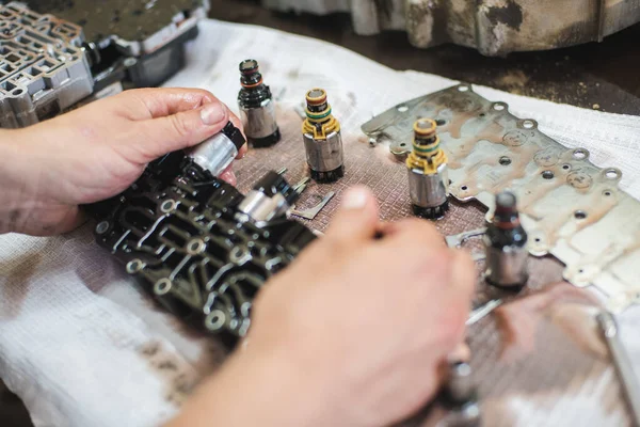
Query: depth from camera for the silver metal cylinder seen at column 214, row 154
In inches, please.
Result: 26.4 inches.
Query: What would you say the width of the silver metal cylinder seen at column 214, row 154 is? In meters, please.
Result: 0.030 meters.
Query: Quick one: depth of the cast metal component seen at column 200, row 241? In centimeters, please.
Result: 61.4 centimeters.
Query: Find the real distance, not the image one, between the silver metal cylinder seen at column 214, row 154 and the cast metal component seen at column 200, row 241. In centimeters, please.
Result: 7.9 centimeters.
